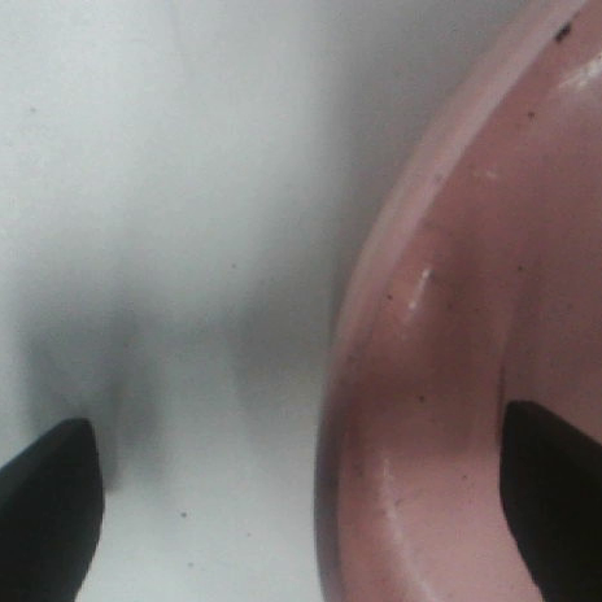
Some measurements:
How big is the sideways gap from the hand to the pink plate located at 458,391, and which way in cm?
From here, 3.0 centimeters to the right.

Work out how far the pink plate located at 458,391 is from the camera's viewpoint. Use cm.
11.6 centimeters, roughly.

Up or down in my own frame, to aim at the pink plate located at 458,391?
Up, in the image.

